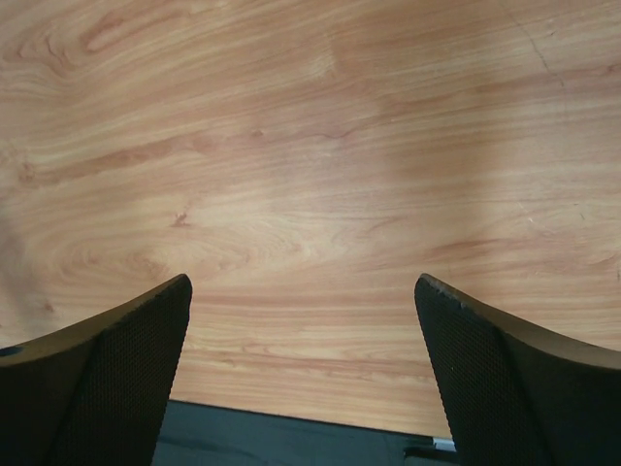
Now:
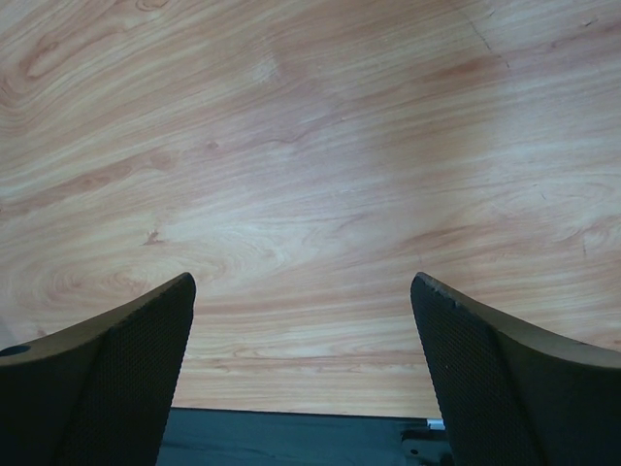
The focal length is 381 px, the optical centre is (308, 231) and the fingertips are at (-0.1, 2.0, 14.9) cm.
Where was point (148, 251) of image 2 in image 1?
[173, 233]
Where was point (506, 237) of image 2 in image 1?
[540, 254]
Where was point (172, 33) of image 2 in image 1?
[235, 21]
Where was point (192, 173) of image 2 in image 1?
[232, 159]
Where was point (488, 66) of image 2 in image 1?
[543, 83]
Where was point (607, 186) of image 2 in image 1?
out of view
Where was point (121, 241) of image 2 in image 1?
[147, 220]
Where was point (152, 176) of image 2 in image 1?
[191, 158]
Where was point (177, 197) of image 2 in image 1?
[212, 182]
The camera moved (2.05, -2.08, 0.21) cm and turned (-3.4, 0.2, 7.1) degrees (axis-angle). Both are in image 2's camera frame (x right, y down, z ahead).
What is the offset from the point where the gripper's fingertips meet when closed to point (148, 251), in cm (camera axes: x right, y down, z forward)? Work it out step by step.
Match in image 1: (173, 233)
Lens distortion: small
Corrected for the turn = (173, 233) rotated by (3.4, -0.2, -7.1) degrees = (171, 227)
Shift in y = 227 − 251 = -24 px
Pixels from centre = 227 − 231 = -4 px
Depth = (focal length × move down − pixels from centre × move ahead) ÷ shift = (381 × (-2.08) − (-4) × 0.21) ÷ (-24) = (-792.48 − (-0.84)) ÷ (-24) = -791.64 ÷ (-24) = 33.0 cm
Right of the camera = (x − centre x) × depth ÷ focal length = (148 − 308) × 33.0 ÷ 381 = -13.9 cm
Down from the camera = (y − centre y) × depth ÷ focal length = (251 − 231) × 33.0 ÷ 381 = 1.7 cm
Offset = (right, down, depth) − fingertips = (-13.9, 1.7, 33.0) − (-0.1, 2.0, 14.9) = (-13.8, -0.3, 18.1) cm
Between the fingers? no
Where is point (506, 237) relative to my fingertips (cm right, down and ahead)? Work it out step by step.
Match in image 1: (540, 254)
Lens distortion: small
Corrected for the turn = (540, 254) rotated by (3.4, -0.2, -7.1) degrees = (538, 203)
Shift in y = 203 − 237 = -34 px
Pixels from centre = 203 − 231 = -28 px
Depth = (focal length × move down − pixels from centre × move ahead) ÷ shift = (381 × (-2.08) − (-28) × 0.21) ÷ (-34) = (-792.48 − (-5.88)) ÷ (-34) = -786.6 ÷ (-34) = 23.1 cm
Right of the camera = (x − centre x) × depth ÷ focal length = (506 − 308) × 23.1 ÷ 381 = 12.0 cm
Down from the camera = (y − centre y) × depth ÷ focal length = (237 − 231) × 23.1 ÷ 381 = 0.4 cm
Offset = (right, down, depth) − fingertips = (12.0, 0.4, 23.1) − (-0.1, 2.0, 14.9) = (12.1, -1.6, 8.2) cm
Between the fingers? no
